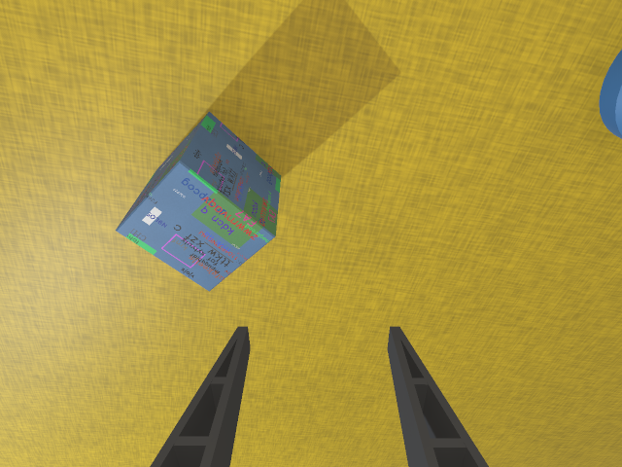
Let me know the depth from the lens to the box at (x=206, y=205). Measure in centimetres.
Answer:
I'd say 21.6 cm.
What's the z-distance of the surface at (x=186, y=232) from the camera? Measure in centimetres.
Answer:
About 22.6 cm.
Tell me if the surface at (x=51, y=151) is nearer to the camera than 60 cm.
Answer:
yes
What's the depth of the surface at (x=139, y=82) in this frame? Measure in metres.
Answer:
0.254 m.
